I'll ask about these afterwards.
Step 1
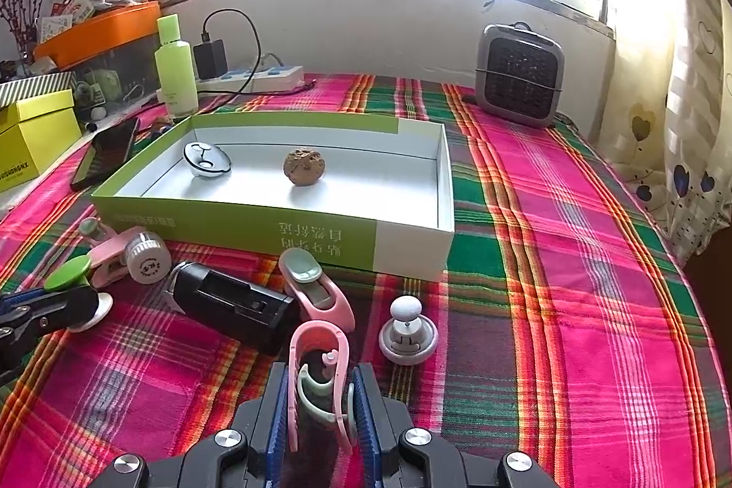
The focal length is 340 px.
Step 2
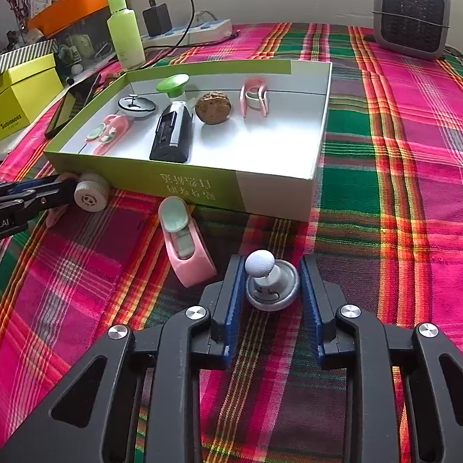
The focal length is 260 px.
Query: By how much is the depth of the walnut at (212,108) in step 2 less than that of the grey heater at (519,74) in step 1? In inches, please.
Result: 4
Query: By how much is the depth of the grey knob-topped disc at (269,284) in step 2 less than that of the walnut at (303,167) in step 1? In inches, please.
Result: 5
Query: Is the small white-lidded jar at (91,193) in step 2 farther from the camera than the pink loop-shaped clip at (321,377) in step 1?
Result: yes
